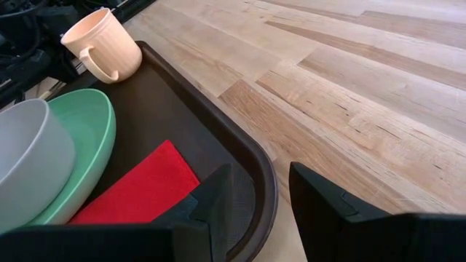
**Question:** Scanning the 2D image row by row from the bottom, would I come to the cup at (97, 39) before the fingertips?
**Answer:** no

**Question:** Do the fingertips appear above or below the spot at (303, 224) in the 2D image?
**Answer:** above

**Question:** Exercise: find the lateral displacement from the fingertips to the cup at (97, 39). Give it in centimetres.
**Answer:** left by 21.1 centimetres

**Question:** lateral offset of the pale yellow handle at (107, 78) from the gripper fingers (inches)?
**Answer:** left by 8.3 inches

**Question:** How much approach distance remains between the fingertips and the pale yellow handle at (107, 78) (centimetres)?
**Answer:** approximately 26.8 centimetres

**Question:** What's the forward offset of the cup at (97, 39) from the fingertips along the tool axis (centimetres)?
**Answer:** approximately 26.3 centimetres

